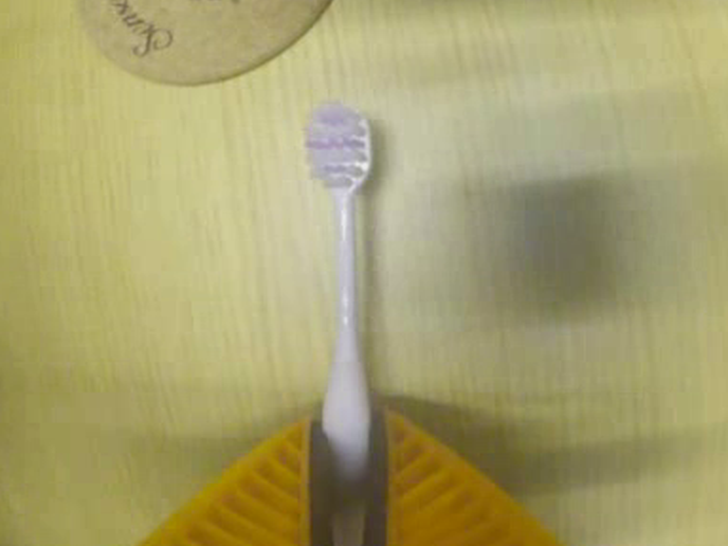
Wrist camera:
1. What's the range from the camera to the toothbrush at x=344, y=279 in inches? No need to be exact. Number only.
6
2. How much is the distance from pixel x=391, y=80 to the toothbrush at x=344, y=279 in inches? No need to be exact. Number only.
2
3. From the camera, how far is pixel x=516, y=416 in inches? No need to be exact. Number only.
6
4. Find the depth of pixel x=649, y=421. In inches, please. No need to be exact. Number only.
6
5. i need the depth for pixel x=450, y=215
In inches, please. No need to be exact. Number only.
6
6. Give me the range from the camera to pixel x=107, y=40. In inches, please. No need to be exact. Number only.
6
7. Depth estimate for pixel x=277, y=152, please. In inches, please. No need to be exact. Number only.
6
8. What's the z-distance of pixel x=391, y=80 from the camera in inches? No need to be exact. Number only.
6
